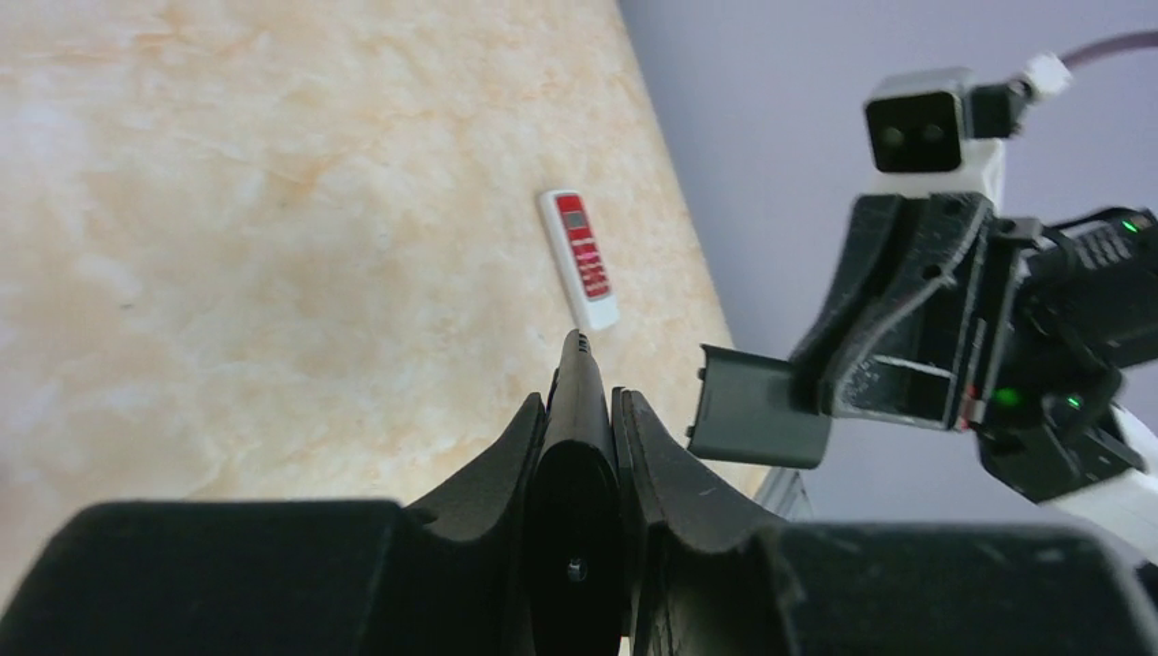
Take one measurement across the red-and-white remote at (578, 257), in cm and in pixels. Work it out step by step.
Actual span ≈ 13.2 cm
Edge pixels: (556, 190), (601, 328)
Span in the image = √((601 - 556)² + (328 - 190)²) = 145 px
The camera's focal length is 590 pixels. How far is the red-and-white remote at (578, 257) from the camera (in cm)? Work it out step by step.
Depth = focal length · actual span / span in the image = 590 · 13.2 / 145 = 53.7 cm
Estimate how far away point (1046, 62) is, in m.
0.25
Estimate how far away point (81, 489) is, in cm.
24.4
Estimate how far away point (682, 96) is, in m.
0.82
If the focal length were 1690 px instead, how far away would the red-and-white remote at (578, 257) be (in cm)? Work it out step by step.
Depth = focal length · actual span / span in the image = 1690 · 13.2 / 145 = 153.8 cm
